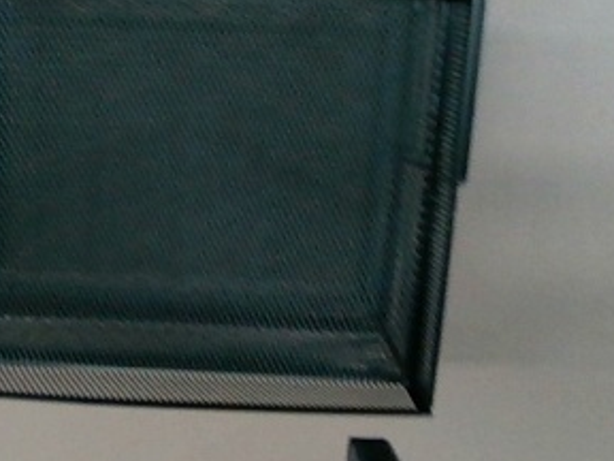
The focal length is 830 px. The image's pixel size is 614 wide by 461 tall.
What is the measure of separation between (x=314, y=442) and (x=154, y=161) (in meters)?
0.225

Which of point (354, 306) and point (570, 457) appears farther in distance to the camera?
point (570, 457)

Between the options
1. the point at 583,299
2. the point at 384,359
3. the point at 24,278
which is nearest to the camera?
the point at 384,359

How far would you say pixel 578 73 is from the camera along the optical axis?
1.765ft

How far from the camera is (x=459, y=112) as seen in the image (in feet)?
1.285

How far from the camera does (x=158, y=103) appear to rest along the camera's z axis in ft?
1.615

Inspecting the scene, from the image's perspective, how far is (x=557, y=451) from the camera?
608 millimetres

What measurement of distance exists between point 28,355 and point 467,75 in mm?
251

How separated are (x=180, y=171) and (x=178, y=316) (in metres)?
0.096

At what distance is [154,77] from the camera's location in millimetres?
489

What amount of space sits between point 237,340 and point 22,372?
0.119 m

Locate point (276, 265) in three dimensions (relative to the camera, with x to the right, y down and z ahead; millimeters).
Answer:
(-21, 22, 531)

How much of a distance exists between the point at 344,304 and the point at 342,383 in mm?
113

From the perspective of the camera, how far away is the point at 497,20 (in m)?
0.521

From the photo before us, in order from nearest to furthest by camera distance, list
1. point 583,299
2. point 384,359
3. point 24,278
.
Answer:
point 384,359 < point 24,278 < point 583,299

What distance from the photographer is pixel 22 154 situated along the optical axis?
0.490m

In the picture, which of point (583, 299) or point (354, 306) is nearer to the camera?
point (354, 306)

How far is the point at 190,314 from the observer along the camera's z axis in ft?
1.750

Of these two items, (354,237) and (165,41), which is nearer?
(165,41)

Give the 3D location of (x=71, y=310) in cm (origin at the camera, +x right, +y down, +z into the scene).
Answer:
(-15.1, 5.2, 52.1)

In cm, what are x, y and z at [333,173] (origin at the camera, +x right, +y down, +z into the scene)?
(1.5, -3.5, 51.2)

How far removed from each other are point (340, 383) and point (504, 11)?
0.252 meters

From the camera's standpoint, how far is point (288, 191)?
515 mm
